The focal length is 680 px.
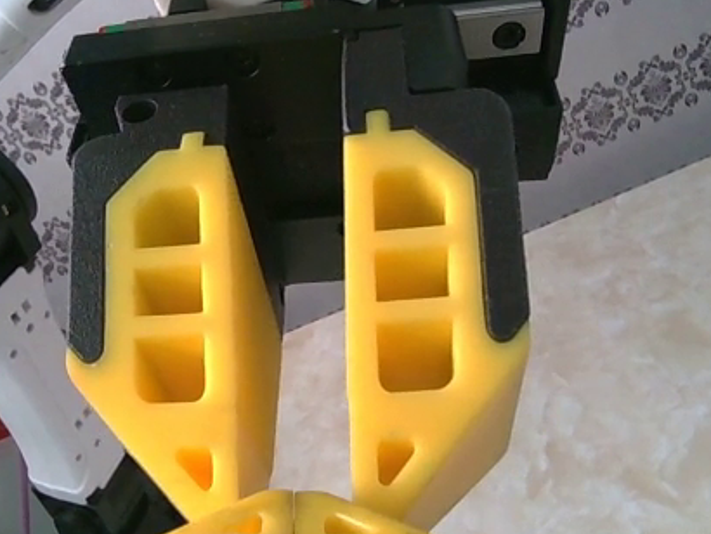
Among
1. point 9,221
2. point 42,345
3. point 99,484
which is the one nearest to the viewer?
point 9,221

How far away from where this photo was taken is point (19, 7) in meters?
0.219

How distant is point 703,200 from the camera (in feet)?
2.210

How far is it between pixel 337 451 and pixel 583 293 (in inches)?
10.50

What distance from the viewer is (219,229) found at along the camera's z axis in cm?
10.6

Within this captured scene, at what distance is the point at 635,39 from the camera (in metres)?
0.707

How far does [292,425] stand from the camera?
2.199ft

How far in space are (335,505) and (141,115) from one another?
7.9 cm

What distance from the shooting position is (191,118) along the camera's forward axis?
0.384 ft

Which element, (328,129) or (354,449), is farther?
(328,129)

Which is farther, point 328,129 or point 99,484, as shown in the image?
point 99,484

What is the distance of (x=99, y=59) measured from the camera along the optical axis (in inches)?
4.76

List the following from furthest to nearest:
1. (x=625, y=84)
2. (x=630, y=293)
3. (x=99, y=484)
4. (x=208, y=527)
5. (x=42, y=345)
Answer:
(x=625, y=84) > (x=630, y=293) > (x=99, y=484) > (x=42, y=345) > (x=208, y=527)

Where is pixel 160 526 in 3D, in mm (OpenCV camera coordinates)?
(-169, 224, 575)

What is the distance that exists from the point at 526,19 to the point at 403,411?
0.081m

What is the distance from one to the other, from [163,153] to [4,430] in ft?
3.090

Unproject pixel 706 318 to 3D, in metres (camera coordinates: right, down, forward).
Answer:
(0.276, 0.040, 0.561)

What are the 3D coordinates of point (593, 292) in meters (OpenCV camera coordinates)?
(0.215, 0.023, 0.640)

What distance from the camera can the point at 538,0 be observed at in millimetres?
131

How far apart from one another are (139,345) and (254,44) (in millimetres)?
57

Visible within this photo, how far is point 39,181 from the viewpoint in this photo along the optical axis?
29.15 inches

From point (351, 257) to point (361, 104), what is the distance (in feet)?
0.089

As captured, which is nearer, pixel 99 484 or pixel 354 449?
pixel 354 449
